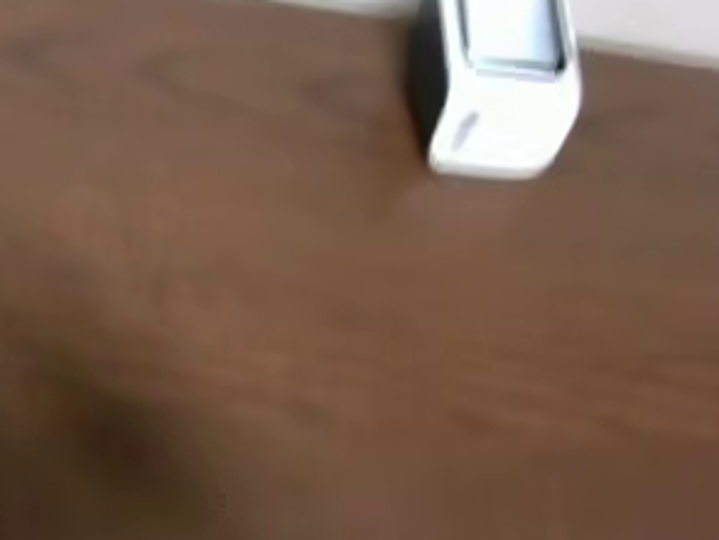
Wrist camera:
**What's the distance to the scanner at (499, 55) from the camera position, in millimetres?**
503 millimetres.

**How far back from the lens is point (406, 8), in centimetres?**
61.7 centimetres.

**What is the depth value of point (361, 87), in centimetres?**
54.9 centimetres.

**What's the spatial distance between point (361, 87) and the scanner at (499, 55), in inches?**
3.7 inches.

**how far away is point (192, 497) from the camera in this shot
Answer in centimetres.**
33.9 centimetres.

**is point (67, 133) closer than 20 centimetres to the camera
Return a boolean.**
False

